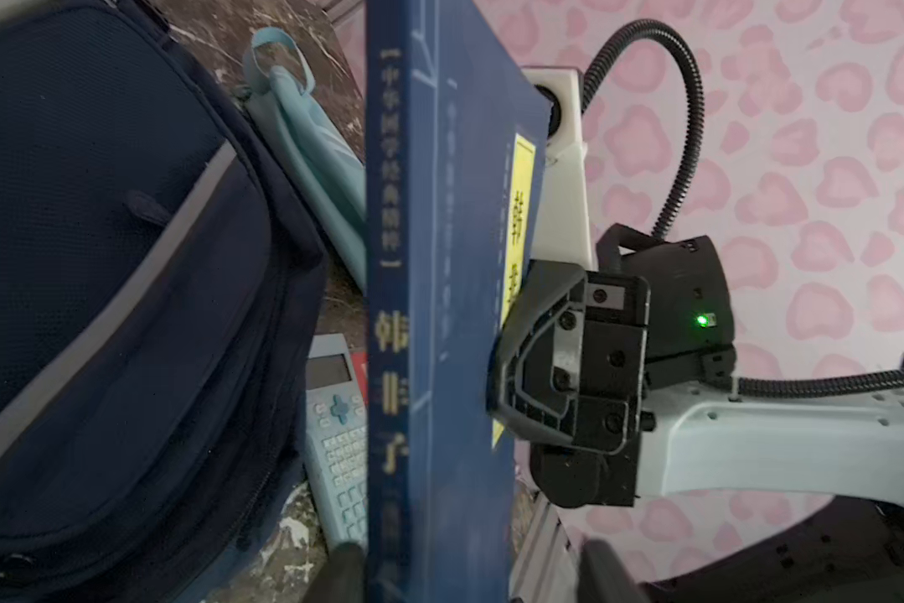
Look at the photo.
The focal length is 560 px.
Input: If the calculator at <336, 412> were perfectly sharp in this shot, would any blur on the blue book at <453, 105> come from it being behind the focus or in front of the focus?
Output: in front of the focus
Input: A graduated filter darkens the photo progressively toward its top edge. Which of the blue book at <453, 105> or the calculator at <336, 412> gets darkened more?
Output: the blue book
